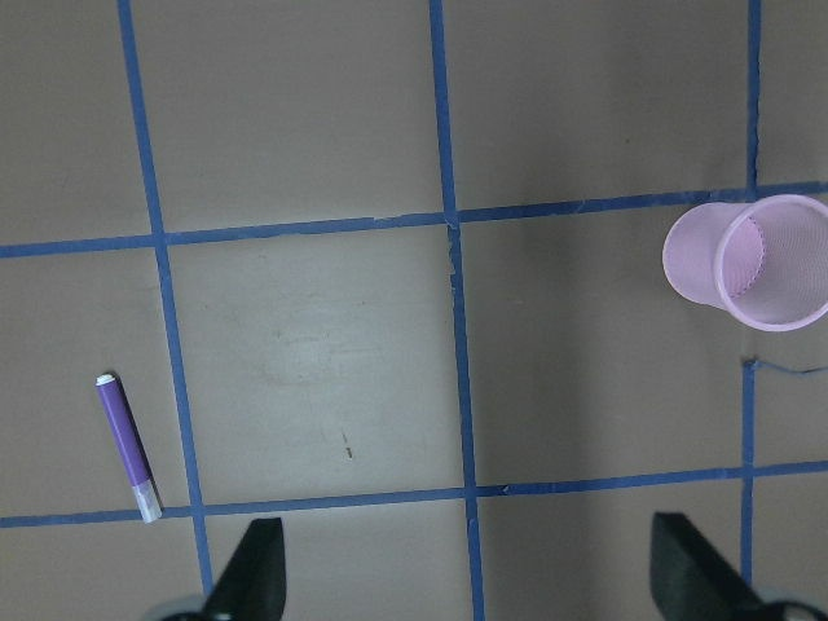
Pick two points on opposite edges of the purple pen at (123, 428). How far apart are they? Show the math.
Physical span: about 13.3 cm
Endpoints: (105, 374), (155, 518)
Span in the image = sqrt((155 - 105)^2 + (518 - 374)^2) = 152 px
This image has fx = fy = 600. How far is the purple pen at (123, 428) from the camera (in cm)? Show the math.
Distance = focal length * physical span / span in the image = 600 * 13.3 / 152 = 52.5 cm
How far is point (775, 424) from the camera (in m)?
0.512
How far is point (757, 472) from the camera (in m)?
0.519
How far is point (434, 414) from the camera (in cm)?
51.3
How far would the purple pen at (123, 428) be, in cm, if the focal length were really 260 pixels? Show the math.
Distance = focal length * physical span / span in the image = 260 * 13.3 / 152 = 22.8 cm
